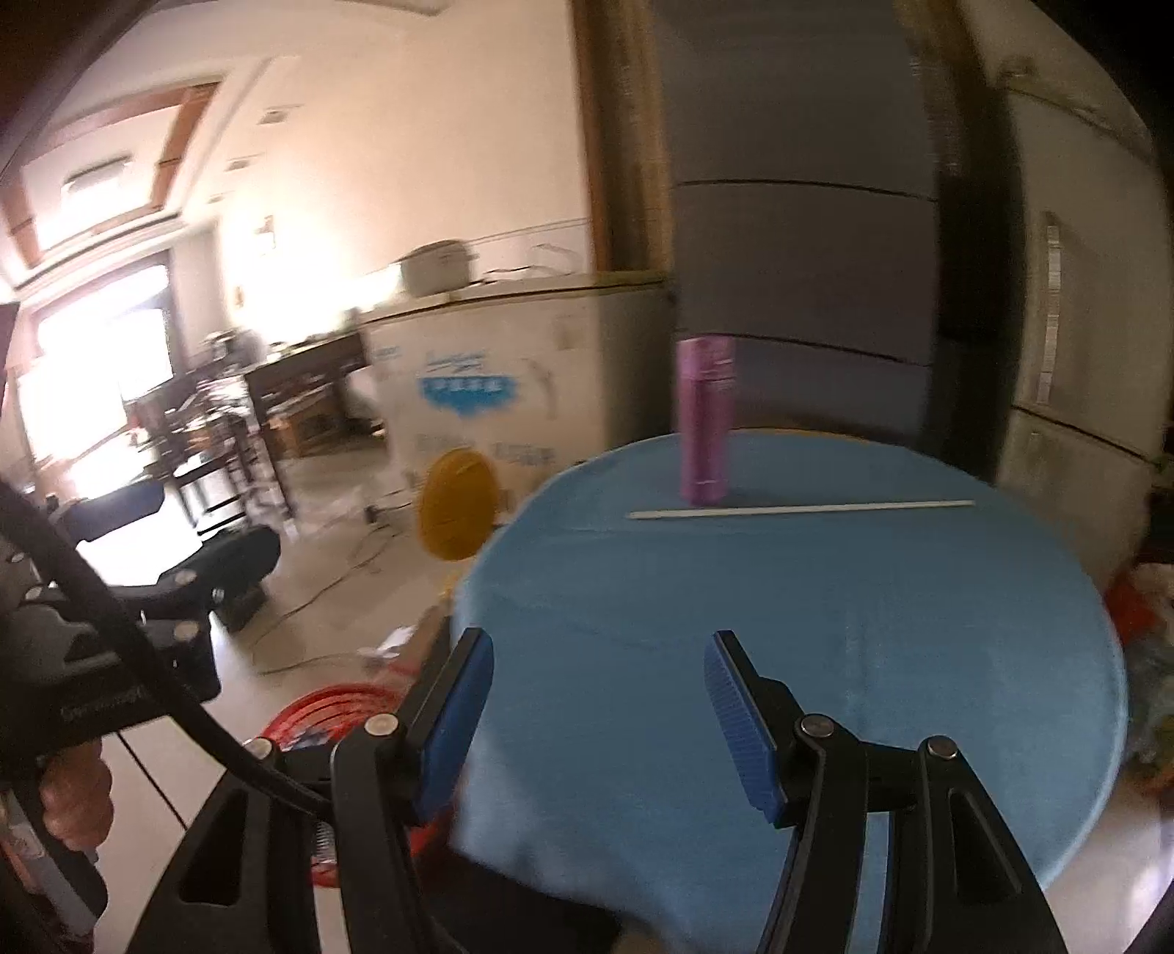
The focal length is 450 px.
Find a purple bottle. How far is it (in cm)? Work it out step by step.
Position in the image: (706, 419)
Edge pixels: (677, 421), (733, 421)
Apparent span = 733 - 677 = 56 px
Real span ~ 7.0 cm
Distance = focal length * real span / apparent span = 450 * 7.0 / 56 = 56.2 cm
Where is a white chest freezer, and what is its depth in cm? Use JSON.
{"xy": [507, 375], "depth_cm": 129.2}
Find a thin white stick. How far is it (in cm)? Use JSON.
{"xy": [800, 508], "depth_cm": 56.2}
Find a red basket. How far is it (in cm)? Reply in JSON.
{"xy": [323, 705], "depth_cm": 39.5}
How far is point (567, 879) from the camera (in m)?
0.21
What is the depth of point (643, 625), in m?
0.40
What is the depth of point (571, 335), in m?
1.14
